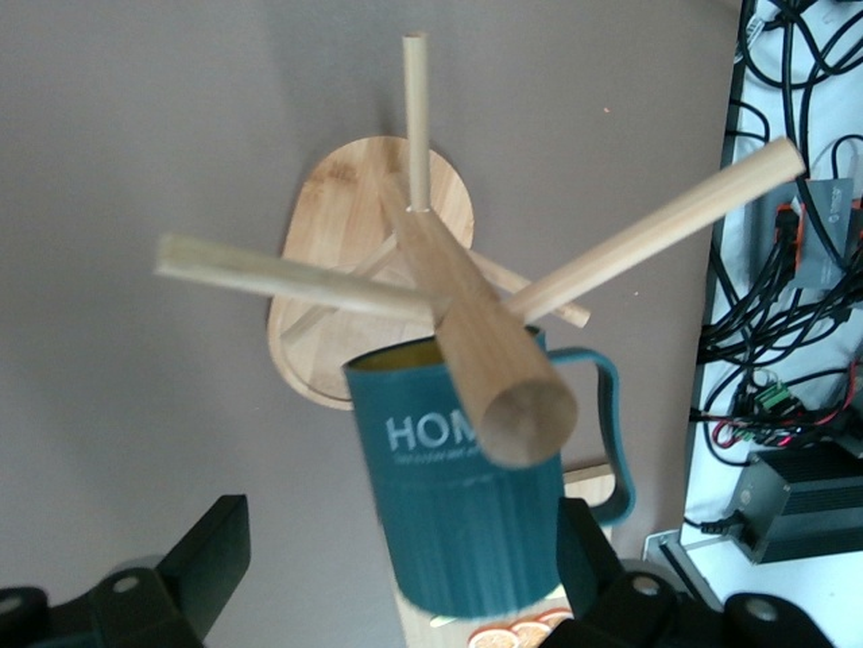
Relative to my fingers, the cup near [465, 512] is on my right.
